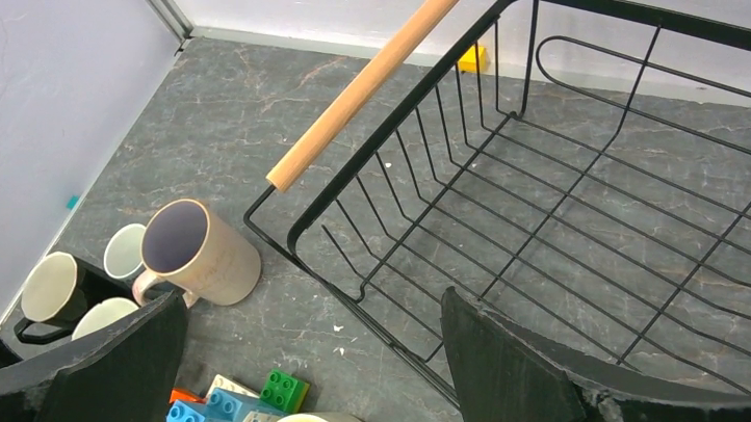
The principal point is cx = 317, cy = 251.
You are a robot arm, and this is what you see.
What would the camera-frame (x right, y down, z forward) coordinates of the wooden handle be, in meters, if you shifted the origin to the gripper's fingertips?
(0.009, -0.107, 0.179)
